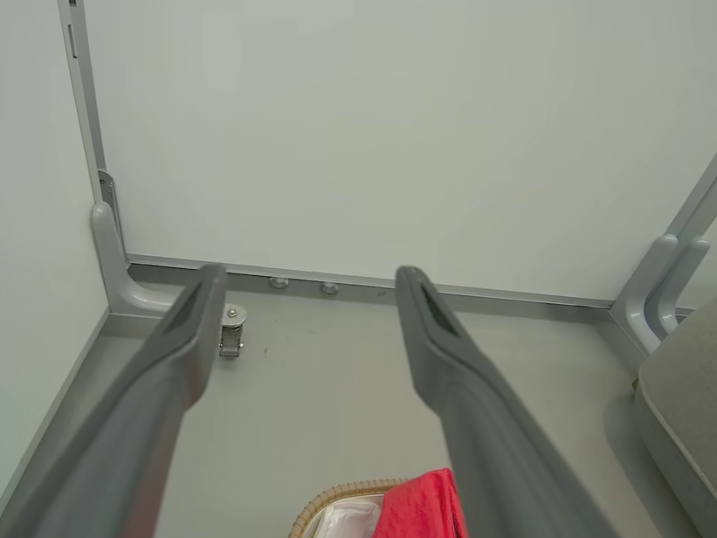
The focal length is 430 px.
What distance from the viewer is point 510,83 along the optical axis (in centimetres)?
61.1

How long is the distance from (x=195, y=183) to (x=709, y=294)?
997 mm

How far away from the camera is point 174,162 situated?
61.4 cm

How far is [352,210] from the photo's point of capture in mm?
705

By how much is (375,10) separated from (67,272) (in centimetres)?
50.0

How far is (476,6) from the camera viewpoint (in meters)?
0.55

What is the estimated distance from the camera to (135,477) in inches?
2.34

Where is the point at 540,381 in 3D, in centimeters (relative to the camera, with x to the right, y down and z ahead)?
(31.1, 19.4, 78.6)

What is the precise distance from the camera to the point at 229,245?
0.72 meters

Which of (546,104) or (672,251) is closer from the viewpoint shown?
(546,104)

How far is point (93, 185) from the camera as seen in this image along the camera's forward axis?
1.653 feet

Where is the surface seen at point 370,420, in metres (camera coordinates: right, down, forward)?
(0.017, 0.226, 0.648)

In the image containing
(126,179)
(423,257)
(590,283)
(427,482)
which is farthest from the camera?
(590,283)

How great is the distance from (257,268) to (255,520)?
1.308ft

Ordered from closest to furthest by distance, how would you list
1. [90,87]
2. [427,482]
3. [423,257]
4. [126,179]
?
[427,482] < [90,87] < [126,179] < [423,257]

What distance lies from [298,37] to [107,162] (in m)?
0.34

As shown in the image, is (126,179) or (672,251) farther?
(672,251)

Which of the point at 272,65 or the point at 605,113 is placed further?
the point at 605,113

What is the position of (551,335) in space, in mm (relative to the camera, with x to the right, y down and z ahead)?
(375, 130, 894)

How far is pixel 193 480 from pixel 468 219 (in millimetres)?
570

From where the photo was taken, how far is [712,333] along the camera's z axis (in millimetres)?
572

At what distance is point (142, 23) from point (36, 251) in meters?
0.32

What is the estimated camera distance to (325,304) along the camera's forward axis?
0.83 m
